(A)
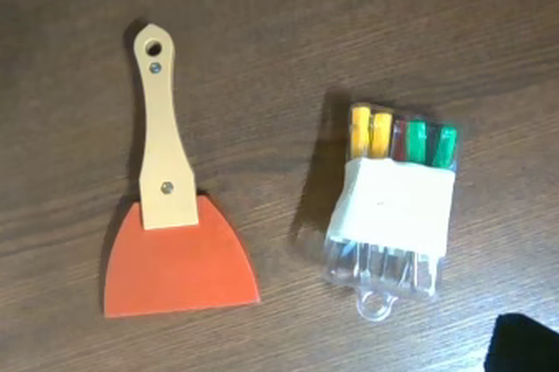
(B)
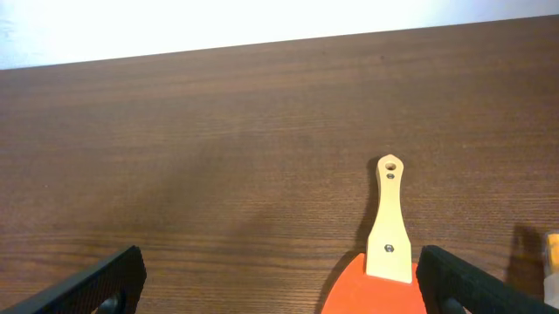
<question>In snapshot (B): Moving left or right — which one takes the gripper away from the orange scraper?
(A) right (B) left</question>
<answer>(B)</answer>
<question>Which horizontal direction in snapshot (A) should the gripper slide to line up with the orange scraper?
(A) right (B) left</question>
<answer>(B)</answer>
